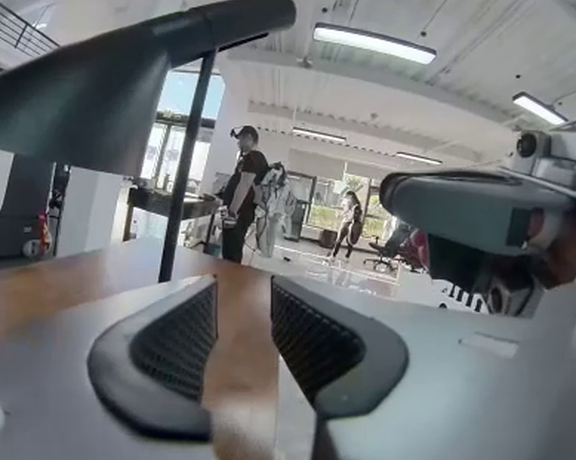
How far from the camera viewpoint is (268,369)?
0.419 metres

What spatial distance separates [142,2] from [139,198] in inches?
56.95

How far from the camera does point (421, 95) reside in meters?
2.493

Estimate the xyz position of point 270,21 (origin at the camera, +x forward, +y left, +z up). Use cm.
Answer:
(15.7, 0.8, 20.0)

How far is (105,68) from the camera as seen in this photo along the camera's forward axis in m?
0.079

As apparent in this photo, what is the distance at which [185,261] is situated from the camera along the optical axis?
0.815m

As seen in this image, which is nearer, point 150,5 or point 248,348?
point 248,348

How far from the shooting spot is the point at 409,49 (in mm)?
1525

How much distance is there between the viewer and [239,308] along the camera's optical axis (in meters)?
0.612

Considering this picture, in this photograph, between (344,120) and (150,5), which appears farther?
(344,120)

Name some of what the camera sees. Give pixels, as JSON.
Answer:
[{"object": "shade", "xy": [73, 102]}]

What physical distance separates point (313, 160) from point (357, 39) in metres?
3.169

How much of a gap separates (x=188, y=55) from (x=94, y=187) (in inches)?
48.00

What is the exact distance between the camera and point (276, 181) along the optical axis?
184.6 cm

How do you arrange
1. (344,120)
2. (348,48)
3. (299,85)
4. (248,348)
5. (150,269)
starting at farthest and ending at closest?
(344,120), (299,85), (348,48), (150,269), (248,348)

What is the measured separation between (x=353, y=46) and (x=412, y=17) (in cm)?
81.0

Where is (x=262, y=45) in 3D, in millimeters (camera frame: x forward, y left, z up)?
(2163, 229, 2284)

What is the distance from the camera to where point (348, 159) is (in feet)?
15.398
